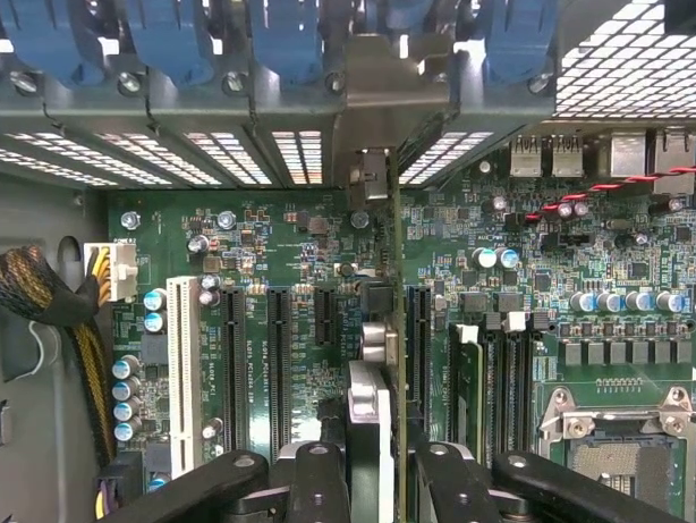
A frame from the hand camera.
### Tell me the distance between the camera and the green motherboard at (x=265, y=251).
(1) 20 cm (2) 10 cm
1

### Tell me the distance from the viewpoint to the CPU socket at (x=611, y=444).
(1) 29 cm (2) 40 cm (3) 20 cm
3

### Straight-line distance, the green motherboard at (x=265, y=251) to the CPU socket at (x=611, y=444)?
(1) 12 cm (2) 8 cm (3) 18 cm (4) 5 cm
3

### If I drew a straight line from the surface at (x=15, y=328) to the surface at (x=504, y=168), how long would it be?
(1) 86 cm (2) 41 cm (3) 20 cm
3

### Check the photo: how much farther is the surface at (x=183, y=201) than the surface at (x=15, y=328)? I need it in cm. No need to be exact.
5 cm

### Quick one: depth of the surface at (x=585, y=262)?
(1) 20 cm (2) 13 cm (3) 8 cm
1

